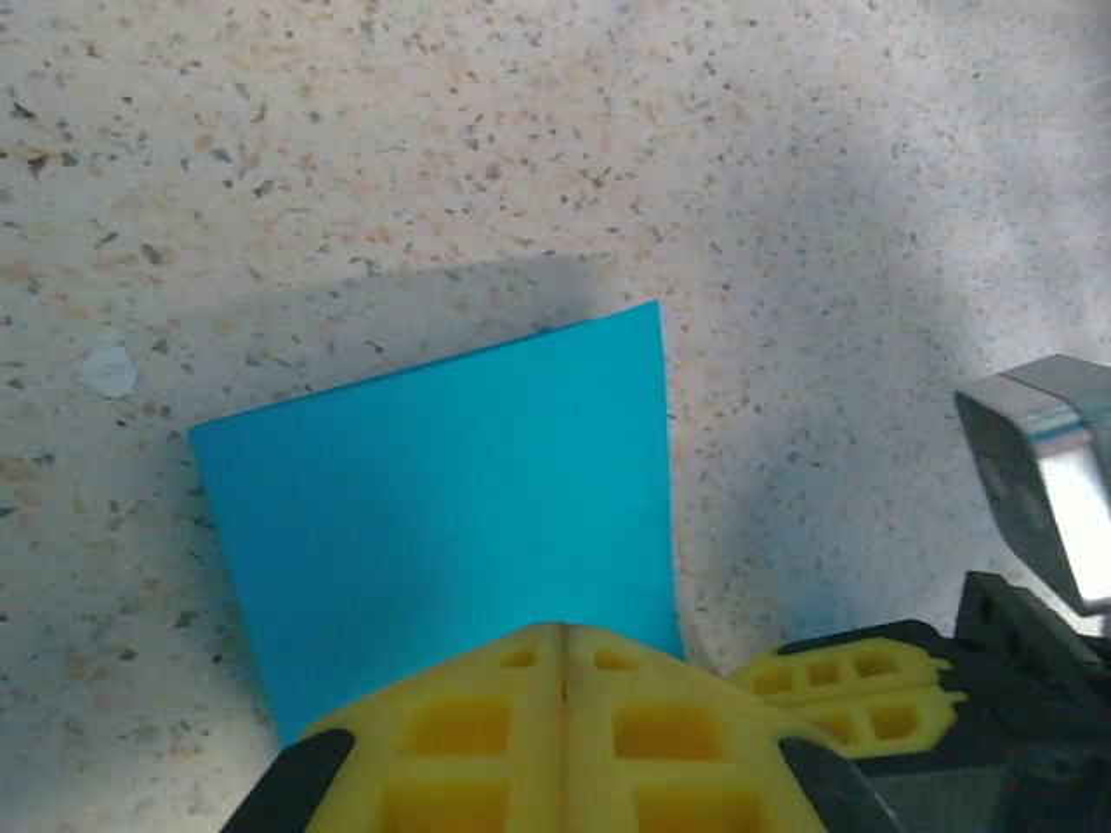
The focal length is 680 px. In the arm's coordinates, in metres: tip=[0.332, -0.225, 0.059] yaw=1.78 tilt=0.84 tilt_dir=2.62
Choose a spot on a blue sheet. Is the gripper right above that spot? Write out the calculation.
Blue sheet: pixel (410, 516)
Going straight down, the gripper lands at: (433, 618)
Gap right in the picture ≈ -0.005 m
Gap up in the picture ≈ 0.019 m
Picture right, in the arm's axes = (cos(yaw), sin(yaw)) = (cos(1.78), sin(1.78)) = (-0.208, 0.978)
Picture up, in the arm's axes = (-sin(yaw), cos(yaw)) = (-0.978, -0.208)
Move = gap right × picture right + gap up × picture up = -0.005 × (-0.208, 0.978) + 0.019 × (-0.978, -0.208) = (-0.018, -0.009) m
Target = tip + move = (0.332, -0.225) + (-0.018, -0.009) = (0.314, -0.234) m
Distance to move = √((-0.018)² + (-0.009)²) = 0.02012 m
Lined up (within 0.02 m)? 0.02012 ≥ 0.02, so no
